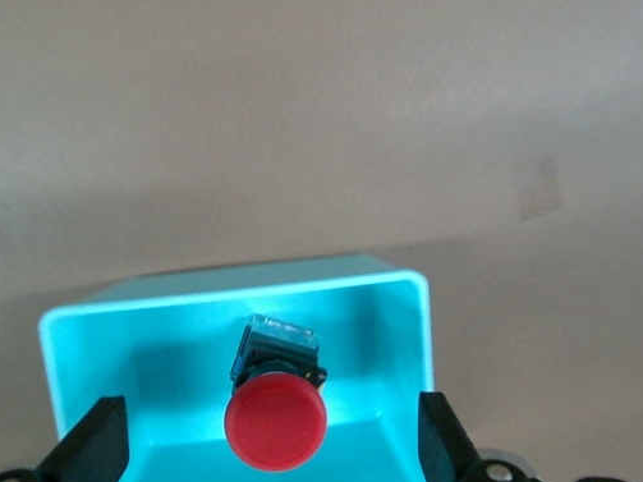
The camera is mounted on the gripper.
| the red button at (275,421) width, estimated | 3.7 cm. |
